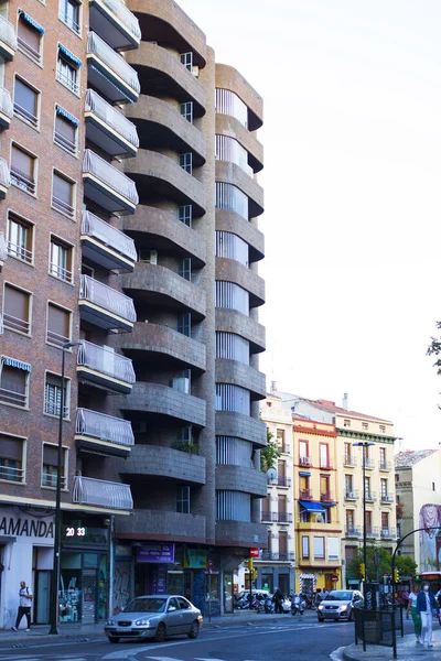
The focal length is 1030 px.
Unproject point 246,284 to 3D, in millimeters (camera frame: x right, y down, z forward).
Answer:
(1421, -2510, 56250)

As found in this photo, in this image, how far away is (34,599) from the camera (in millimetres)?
37156

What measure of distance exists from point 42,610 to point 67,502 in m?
3.98

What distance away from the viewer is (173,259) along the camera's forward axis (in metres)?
51.3

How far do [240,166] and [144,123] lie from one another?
10.4 metres

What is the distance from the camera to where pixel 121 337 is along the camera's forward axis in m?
46.0

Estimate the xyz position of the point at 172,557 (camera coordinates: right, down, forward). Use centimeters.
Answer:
(-218, 1033, 4653)

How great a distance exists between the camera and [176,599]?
1262 inches

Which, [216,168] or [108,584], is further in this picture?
[216,168]

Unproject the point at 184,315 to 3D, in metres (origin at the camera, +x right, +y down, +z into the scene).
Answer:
(-1.77, -0.74, 50.72)

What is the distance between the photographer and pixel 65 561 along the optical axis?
132 feet

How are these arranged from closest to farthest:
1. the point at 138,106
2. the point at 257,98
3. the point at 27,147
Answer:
the point at 27,147
the point at 138,106
the point at 257,98

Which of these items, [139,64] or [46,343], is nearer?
[46,343]

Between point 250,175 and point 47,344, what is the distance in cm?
2530

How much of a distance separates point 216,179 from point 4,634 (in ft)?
99.6

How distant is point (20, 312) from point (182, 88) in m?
19.2

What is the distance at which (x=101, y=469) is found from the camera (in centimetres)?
4334

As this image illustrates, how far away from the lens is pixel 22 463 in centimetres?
3597

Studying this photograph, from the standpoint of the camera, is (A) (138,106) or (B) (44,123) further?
(A) (138,106)

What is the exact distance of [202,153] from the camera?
52750 millimetres

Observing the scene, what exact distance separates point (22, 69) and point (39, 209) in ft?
17.1

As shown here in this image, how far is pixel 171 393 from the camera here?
153 feet

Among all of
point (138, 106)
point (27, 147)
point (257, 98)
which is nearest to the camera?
point (27, 147)
